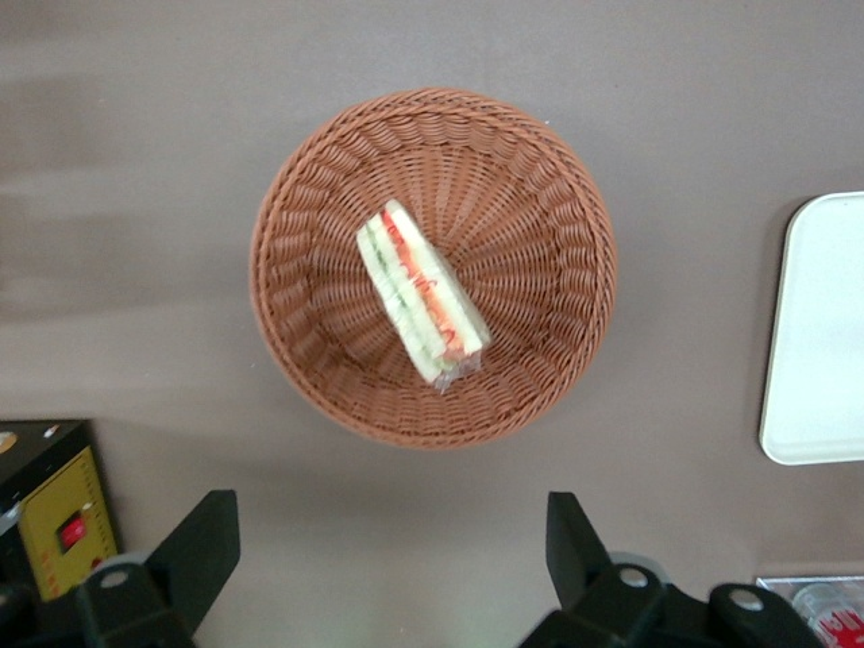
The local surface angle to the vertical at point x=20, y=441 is 0°.
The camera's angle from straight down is 17°.
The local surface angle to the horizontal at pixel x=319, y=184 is 63°.
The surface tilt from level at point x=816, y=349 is 0°.
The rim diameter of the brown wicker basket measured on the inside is 27.2 cm.
